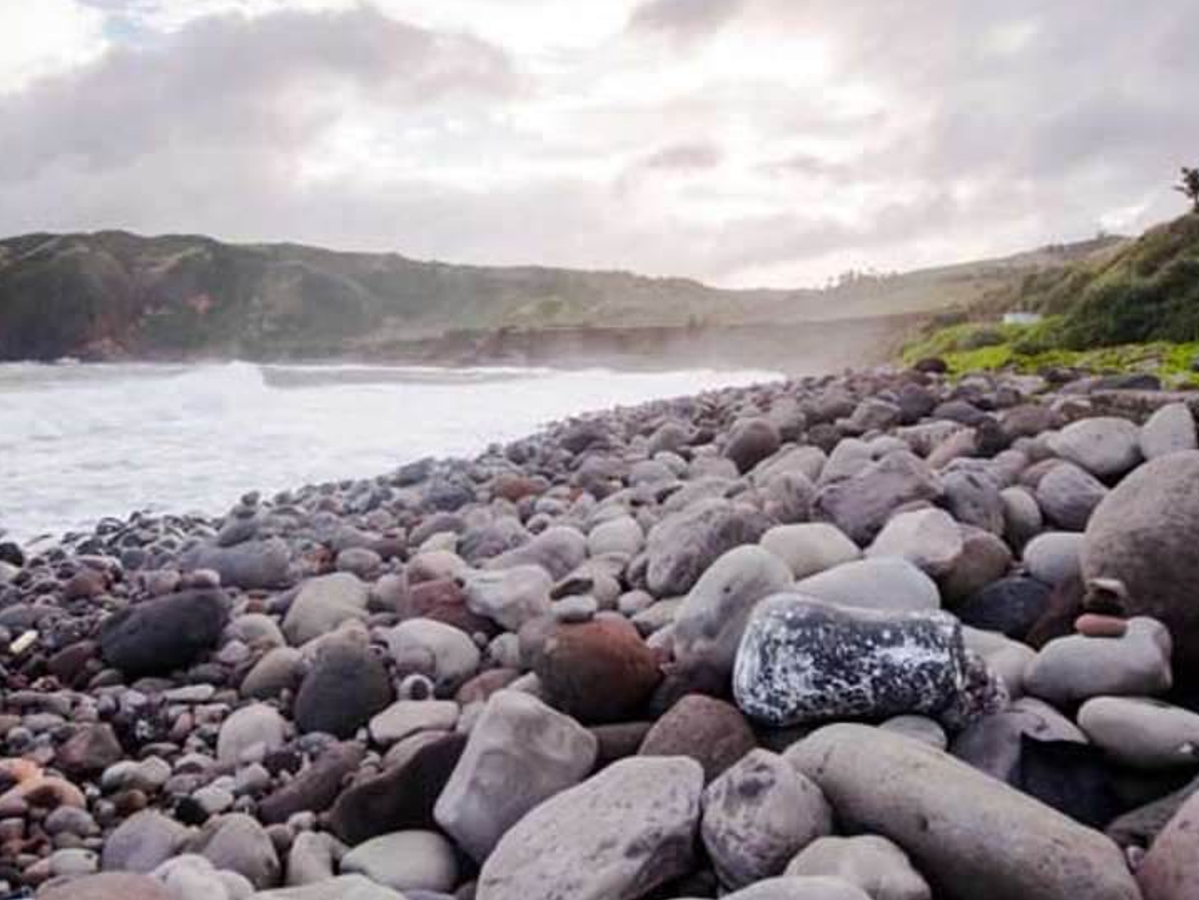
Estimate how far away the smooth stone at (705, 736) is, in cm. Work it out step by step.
Edges: (659, 716), (749, 751)
Actual size ≈ 26.4 cm
Apparent size = √((749 - 659)² + (751 - 716)²) = 97 px
Focal length ≈ 980 px
Distance = focal length · actual size / apparent size = 980 · 26.4 / 97 = 266.7 cm
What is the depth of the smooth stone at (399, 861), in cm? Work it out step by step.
Edges: (338, 862), (460, 868)
Actual size ≈ 33.7 cm
Apparent size = √((460 - 338)² + (868 - 862)²) = 122 px
Distance = focal length · actual size / apparent size = 980 · 33.7 / 122 = 270.7 cm
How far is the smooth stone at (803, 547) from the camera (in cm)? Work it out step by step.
Edges: (758, 542), (860, 555)
Actual size ≈ 39.0 cm
Apparent size = √((860 - 758)² + (555 - 542)²) = 103 px
Distance = focal length · actual size / apparent size = 980 · 39.0 / 103 = 371.1 cm
